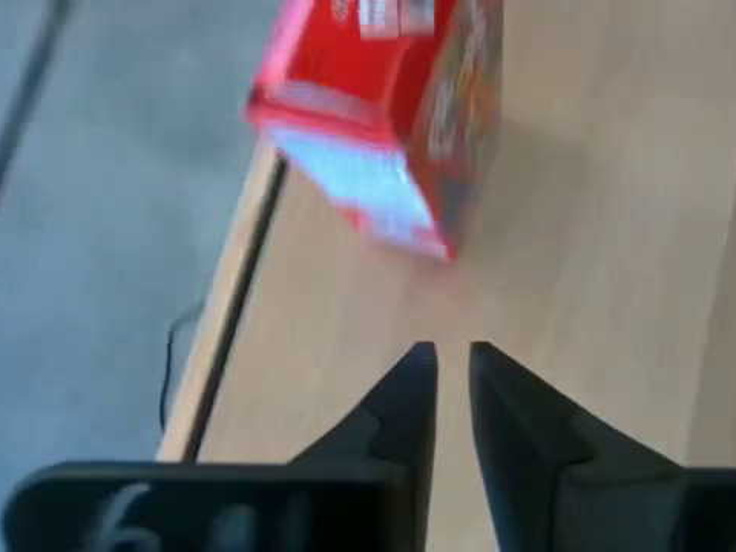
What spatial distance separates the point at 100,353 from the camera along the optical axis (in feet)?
4.295

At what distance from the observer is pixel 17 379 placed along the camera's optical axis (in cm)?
136.1

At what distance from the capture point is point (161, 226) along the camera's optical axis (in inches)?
52.65

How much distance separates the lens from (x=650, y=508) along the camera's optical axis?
0.128 ft

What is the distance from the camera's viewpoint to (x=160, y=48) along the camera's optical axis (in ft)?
4.785

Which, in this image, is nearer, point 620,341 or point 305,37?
point 305,37

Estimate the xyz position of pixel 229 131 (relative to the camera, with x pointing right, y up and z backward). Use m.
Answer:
(-0.360, 0.381, -1.344)

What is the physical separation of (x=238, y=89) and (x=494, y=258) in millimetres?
1314

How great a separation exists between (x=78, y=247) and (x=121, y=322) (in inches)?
10.08

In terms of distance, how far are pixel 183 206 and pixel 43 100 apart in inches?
23.67

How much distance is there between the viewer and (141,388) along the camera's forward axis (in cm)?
126.0

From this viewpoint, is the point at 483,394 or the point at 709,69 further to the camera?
the point at 709,69

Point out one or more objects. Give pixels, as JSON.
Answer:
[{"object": "red box", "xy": [377, 106]}]

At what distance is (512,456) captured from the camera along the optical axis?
7.2 centimetres

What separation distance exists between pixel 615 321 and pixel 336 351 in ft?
0.390

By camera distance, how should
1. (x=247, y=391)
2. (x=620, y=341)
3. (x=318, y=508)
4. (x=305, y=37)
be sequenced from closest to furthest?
(x=318, y=508), (x=305, y=37), (x=620, y=341), (x=247, y=391)

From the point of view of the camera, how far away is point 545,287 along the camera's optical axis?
0.204 metres

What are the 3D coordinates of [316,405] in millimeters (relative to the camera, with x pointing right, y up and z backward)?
(-22, -57, -219)
